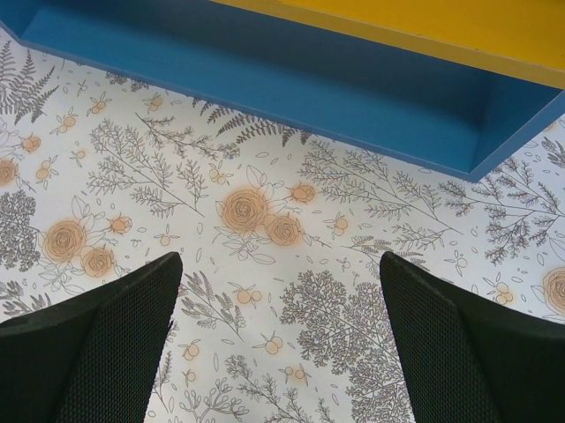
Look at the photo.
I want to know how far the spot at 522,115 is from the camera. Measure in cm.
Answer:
The depth is 23.1 cm.
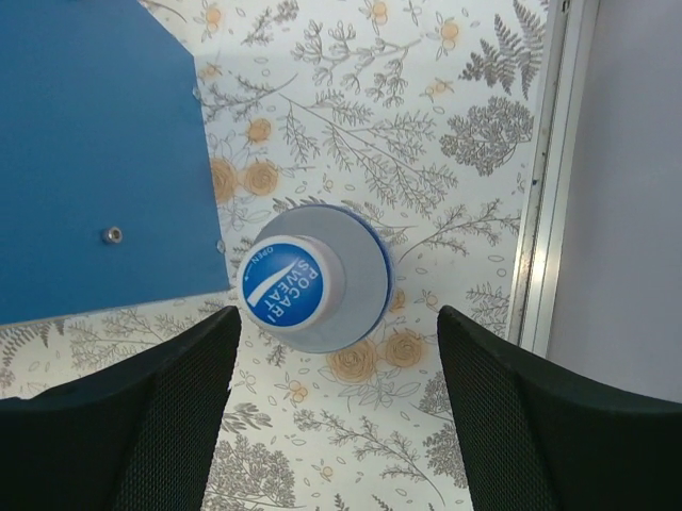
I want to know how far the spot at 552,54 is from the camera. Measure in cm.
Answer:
The depth is 31.0 cm.
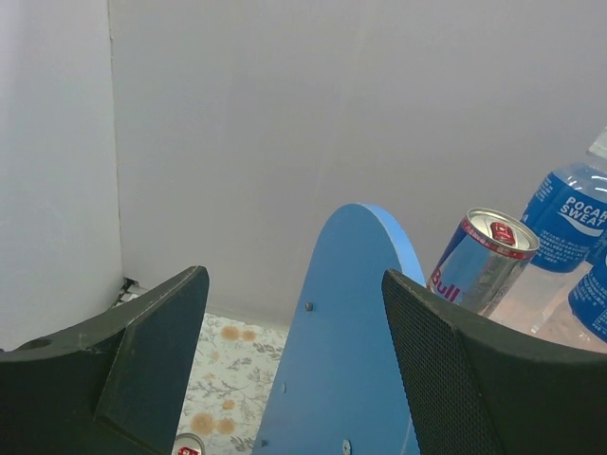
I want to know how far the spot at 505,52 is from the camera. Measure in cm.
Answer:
The depth is 54.3 cm.
